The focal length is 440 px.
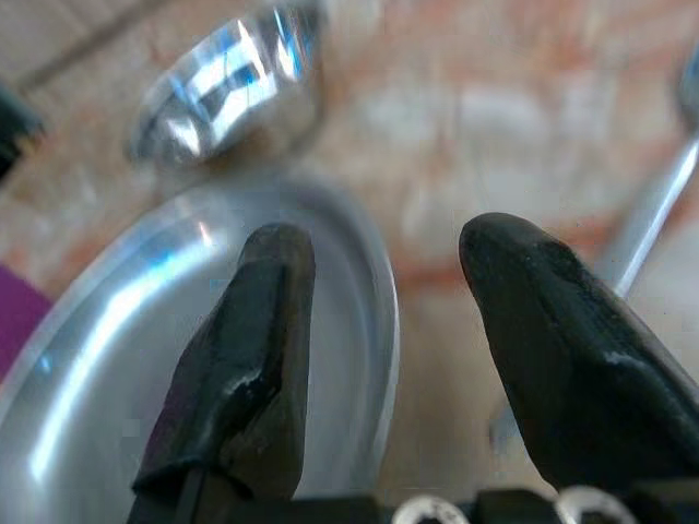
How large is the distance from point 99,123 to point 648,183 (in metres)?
0.586

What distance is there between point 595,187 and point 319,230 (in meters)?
0.107

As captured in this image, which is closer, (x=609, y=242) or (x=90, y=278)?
(x=609, y=242)

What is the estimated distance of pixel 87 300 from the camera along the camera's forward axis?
0.210 m

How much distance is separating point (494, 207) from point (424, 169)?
1.67 inches

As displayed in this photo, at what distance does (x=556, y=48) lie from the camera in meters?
0.208

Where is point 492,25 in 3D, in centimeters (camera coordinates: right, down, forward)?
(8.1, -13.3, 24.8)

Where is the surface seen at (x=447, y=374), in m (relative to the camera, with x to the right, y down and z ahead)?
(0.027, 0.033, 0.124)

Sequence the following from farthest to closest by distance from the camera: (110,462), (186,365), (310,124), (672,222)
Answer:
(310,124)
(110,462)
(672,222)
(186,365)

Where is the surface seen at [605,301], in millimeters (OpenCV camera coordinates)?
(37, 6, 62)

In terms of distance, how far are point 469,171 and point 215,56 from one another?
0.188 meters

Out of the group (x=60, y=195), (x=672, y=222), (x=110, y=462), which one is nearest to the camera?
(x=672, y=222)

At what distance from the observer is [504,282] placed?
3.17 inches

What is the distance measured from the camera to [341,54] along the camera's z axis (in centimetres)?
32.2

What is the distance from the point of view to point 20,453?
7.29 inches

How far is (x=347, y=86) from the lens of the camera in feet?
0.926

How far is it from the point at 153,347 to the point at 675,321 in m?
0.199

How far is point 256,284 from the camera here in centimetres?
6.9

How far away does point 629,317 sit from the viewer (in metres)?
0.061

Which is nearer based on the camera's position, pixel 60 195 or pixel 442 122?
pixel 442 122

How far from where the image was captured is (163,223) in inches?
8.66

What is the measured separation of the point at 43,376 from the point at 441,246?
191 mm
